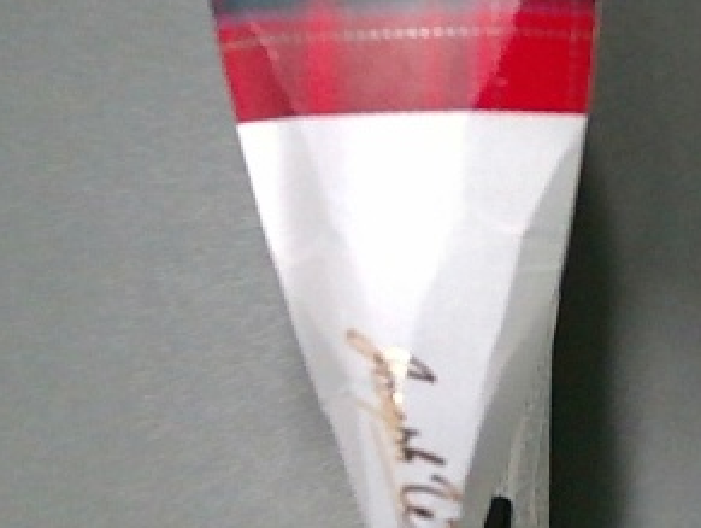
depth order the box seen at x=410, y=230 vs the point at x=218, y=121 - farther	point at x=218, y=121
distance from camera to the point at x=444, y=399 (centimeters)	10.2
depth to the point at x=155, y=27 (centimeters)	20.5
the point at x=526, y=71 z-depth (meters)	0.093
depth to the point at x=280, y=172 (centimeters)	10.2
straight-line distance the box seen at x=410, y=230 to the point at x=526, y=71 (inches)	0.8
